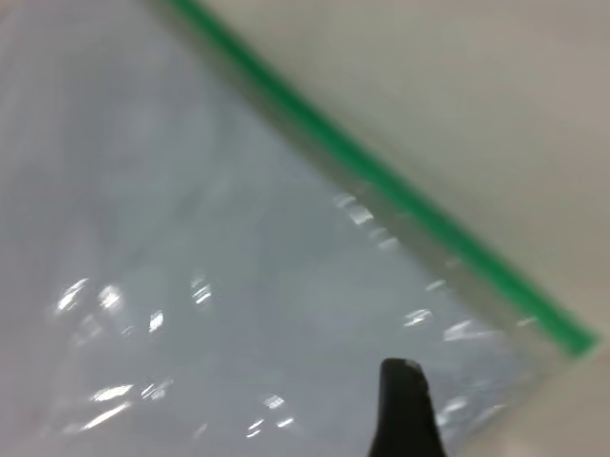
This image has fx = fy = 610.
Between the surface at (239, 125) and the bag at (181, 240), the distance is 60 mm.
Between the surface at (60, 54) and the surface at (254, 331), the one that comes first in depth is the surface at (254, 331).
Measured from the camera, the bag at (181, 240) is 274 mm away.
The distance between the lens and the surface at (239, 125) is 284 mm.
Between the surface at (139, 36) and the surface at (171, 377), the more distant from the lens is the surface at (139, 36).
Measured from the camera, the surface at (546, 419) is 222 mm away.
The range from the camera to the surface at (544, 76) is 259 mm.
